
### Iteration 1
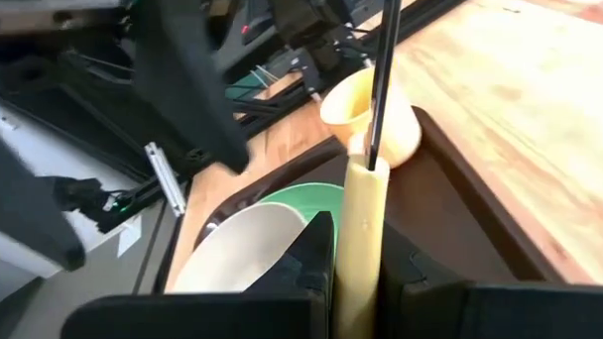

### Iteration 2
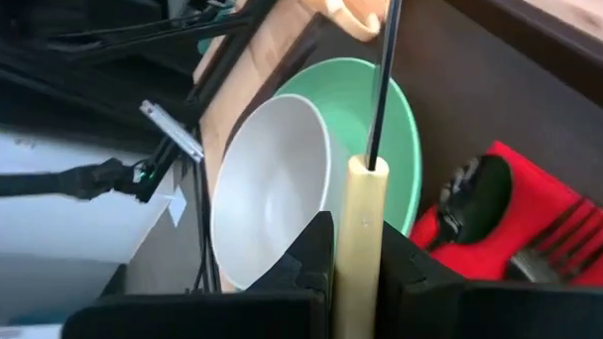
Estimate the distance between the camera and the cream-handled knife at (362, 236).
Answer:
6.8 centimetres.
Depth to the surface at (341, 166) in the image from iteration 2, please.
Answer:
24.4 centimetres.
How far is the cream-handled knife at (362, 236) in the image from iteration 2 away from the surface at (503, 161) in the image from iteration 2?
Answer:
15.0 centimetres.
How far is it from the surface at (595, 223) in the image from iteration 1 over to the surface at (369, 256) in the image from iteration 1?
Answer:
24.7 centimetres.
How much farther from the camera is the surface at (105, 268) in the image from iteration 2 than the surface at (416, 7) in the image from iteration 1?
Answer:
303.8 centimetres.
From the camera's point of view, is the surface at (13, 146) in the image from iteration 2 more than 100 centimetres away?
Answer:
Yes.
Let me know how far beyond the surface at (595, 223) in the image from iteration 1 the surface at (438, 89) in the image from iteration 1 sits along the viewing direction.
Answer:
19.3 centimetres.
